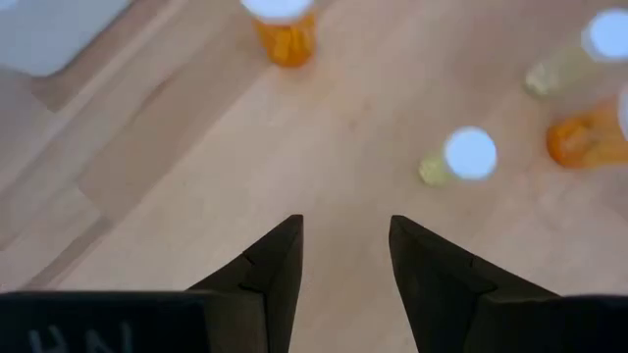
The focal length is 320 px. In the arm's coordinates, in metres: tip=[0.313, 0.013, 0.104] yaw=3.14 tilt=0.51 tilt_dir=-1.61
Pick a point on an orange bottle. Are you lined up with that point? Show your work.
Orange bottle: at (587, 138)
Spot straight below the gripper: (328, 233)
Error right in the picture ~ 0.168 m
Error up in the picture ~ 0.060 m
Picture right, in the arm's axes = (cos(yaw), sin(yaw)) = (cos(3.14), sin(3.14)) = (-1.000, 0.002)
Picture up, in the arm's axes = (-sin(yaw), cos(yaw)) = (-0.002, -1.000)
Move = error right * picture right + error up * picture up = 0.168 * (-1.000, 0.002) + 0.060 * (-0.002, -1.000) = (-0.168, -0.060) m
New position = tip + move = (0.313, 0.013) + (-0.168, -0.060) = (0.145, -0.047) m
Distance to move = sqrt((-0.168)**2 + (-0.060)**2) = 0.178 m
Lined up (within 0.02 m)? 0.178 >= 0.02, so no
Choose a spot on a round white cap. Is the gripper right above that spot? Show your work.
Round white cap: at (273, 15)
Spot straight below the gripper: (328, 233)
Error right in the picture ~ -0.032 m
Error up in the picture ~ 0.117 m
Picture right, in the arm's axes = (cos(yaw), sin(yaw)) = (cos(3.14), sin(3.14)) = (-1.000, 0.002)
Picture up, in the arm's axes = (-sin(yaw), cos(yaw)) = (-0.002, -1.000)
Move = error right * picture right + error up * picture up = -0.032 * (-1.000, 0.002) + 0.117 * (-0.002, -1.000) = (0.032, -0.117) m
New position = tip + move = (0.313, 0.013) + (0.032, -0.117) = (0.345, -0.104) m
Distance to move = sqrt(0.032**2 + (-0.117)**2) = 0.121 m
Lined up (within 0.02 m)? 0.121 >= 0.02, so no
